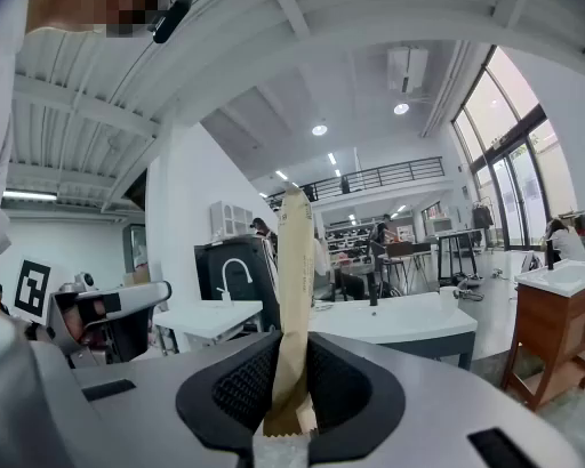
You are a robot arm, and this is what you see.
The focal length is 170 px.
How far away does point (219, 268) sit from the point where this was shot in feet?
5.1 feet
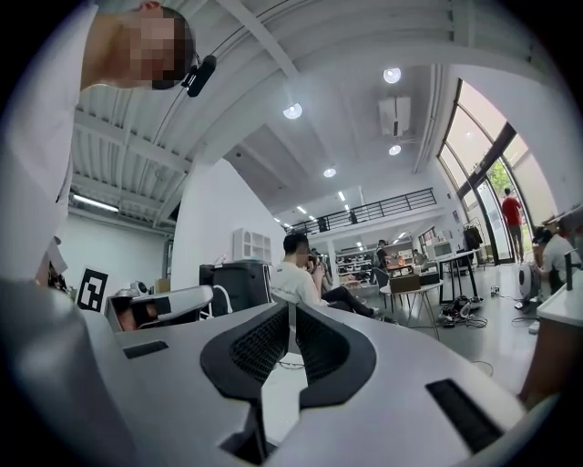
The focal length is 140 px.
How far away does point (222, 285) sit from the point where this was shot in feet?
4.1 feet
